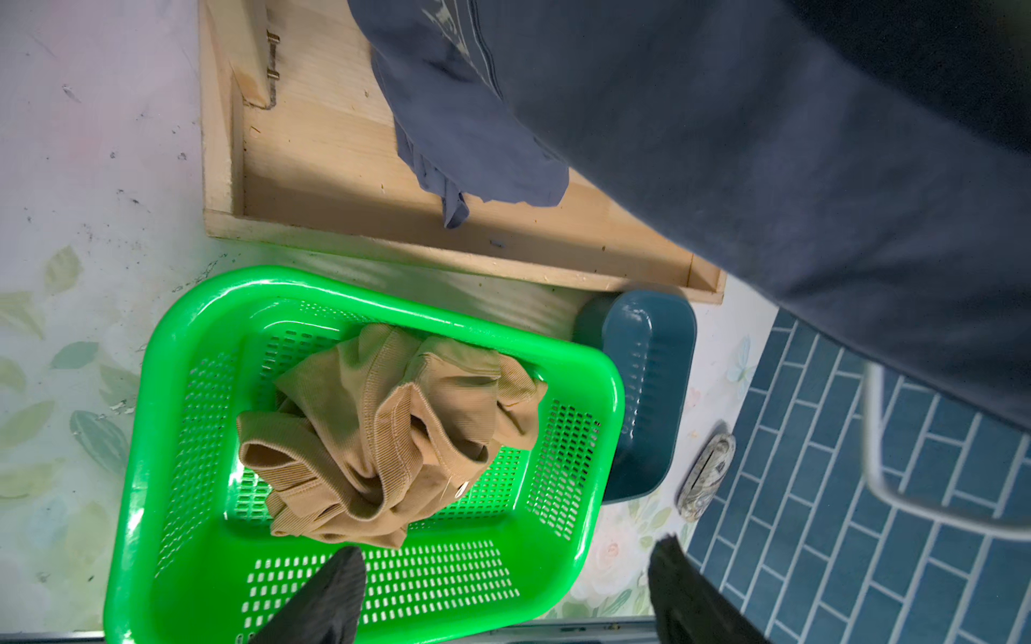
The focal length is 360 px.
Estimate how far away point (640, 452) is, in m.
0.508
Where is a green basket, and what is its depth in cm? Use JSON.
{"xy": [488, 562], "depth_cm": 40.3}
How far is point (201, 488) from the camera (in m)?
0.269
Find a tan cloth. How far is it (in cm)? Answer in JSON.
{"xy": [399, 414], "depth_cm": 27.4}
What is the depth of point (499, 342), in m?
0.306
